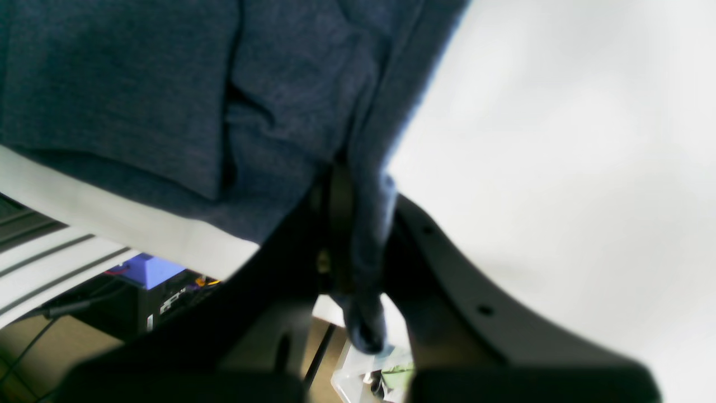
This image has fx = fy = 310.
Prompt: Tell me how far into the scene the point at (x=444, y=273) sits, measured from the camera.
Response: 6.8 centimetres

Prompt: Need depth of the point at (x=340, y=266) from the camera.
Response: 9.6 centimetres

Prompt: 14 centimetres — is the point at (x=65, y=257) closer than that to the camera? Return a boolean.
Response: false

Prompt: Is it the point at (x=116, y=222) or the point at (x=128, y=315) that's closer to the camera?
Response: the point at (x=116, y=222)

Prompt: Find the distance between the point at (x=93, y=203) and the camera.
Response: 16.9 centimetres

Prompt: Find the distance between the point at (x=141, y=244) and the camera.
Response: 17.1 centimetres

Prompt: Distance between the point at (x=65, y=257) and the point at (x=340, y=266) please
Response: 29.8 centimetres

